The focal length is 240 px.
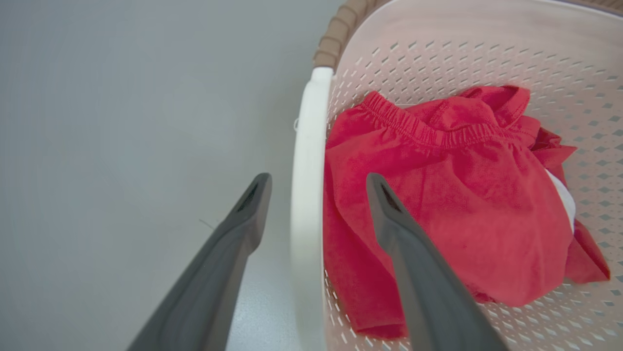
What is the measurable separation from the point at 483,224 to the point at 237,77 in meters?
0.219

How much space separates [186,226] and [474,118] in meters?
0.245

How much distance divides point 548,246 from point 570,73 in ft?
0.382

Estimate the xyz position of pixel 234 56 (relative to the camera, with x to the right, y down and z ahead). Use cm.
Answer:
(-7.0, -10.4, 22.0)

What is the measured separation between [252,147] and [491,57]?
19.1cm

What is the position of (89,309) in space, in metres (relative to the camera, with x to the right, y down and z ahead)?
(-0.197, 0.127, 0.199)

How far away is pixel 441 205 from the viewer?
129mm

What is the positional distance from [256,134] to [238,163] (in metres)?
0.031

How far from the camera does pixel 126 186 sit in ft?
0.692

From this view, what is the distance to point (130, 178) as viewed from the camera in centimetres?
21.1

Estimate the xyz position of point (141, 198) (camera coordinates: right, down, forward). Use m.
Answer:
(-0.153, 0.028, 0.212)

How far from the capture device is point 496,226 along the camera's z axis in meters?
0.120

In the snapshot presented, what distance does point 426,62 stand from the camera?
0.149m

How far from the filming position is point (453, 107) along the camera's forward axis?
0.526ft

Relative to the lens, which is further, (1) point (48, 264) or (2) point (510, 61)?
(1) point (48, 264)

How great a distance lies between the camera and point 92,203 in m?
0.205

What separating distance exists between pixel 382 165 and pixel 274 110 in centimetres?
12.0

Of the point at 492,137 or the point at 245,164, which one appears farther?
the point at 245,164

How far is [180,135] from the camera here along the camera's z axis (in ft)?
0.712

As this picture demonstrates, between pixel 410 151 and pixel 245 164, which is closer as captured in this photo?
pixel 410 151

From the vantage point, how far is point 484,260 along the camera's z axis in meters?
0.119
